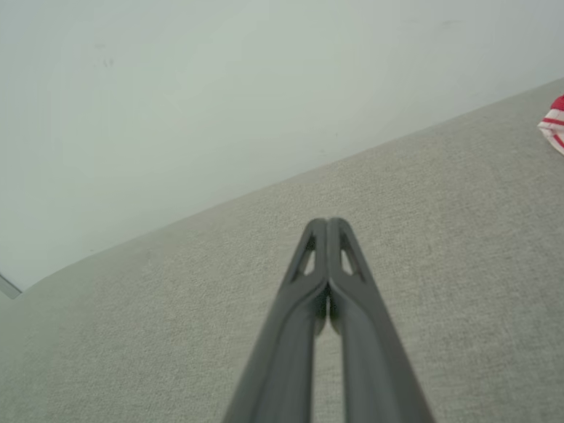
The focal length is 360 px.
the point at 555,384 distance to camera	0.15 meters.
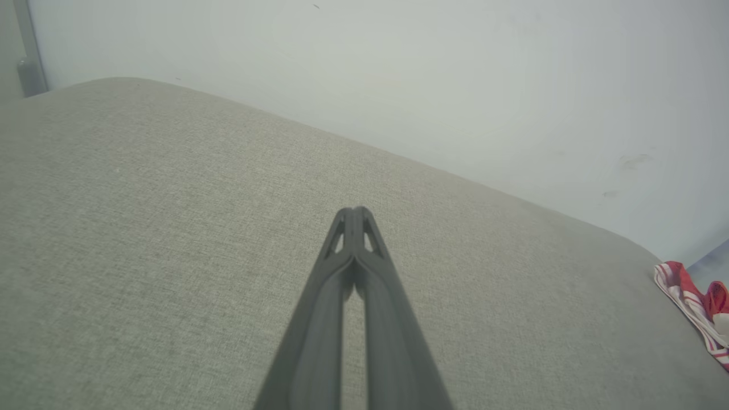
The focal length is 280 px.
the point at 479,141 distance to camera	0.68 meters.
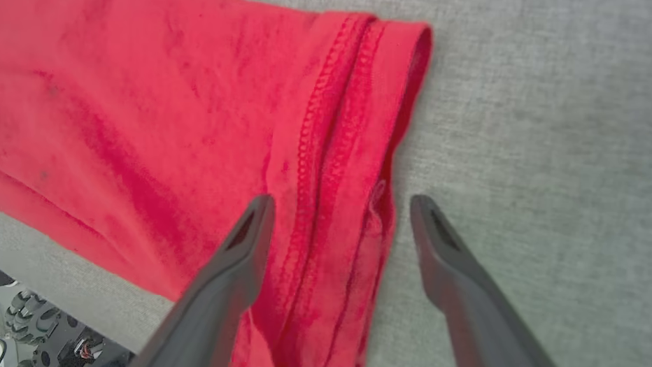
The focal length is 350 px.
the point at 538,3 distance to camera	0.10 meters.
